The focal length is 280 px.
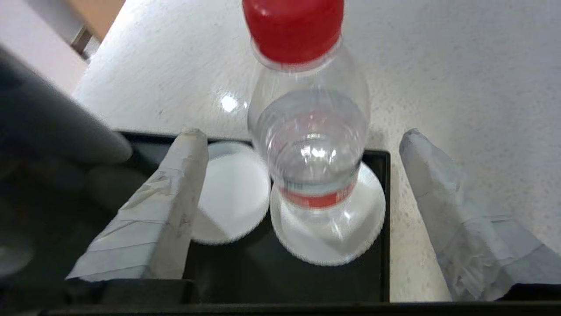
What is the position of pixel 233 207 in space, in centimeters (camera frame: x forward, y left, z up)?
(27.2, 4.7, -4.7)

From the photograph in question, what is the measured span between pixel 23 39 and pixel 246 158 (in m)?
1.287

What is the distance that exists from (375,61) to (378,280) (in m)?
0.236

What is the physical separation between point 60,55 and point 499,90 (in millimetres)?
1512

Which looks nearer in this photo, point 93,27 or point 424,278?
point 424,278

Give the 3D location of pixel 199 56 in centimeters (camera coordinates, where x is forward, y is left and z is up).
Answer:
(36.8, 10.9, 13.4)

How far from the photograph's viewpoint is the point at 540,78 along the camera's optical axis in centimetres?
29.0

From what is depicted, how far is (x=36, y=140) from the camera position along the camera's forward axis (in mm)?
181

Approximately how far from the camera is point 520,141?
0.874 feet

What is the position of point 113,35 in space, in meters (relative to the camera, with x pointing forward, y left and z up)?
(0.403, 0.244, 0.178)

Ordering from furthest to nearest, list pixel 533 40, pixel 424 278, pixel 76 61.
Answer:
pixel 76 61 → pixel 533 40 → pixel 424 278

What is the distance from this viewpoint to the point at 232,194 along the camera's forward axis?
10.97 inches

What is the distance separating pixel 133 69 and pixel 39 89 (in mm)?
215

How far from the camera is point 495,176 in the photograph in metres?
0.257

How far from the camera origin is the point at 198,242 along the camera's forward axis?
0.867 ft

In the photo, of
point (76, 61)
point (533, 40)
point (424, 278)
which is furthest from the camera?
point (76, 61)

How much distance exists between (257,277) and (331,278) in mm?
63

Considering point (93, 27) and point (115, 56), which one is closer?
point (115, 56)

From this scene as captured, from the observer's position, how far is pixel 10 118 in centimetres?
16.4

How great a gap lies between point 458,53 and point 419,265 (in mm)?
239

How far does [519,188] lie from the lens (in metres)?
0.250

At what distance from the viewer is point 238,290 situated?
24.3cm

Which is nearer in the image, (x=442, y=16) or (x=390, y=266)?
(x=390, y=266)
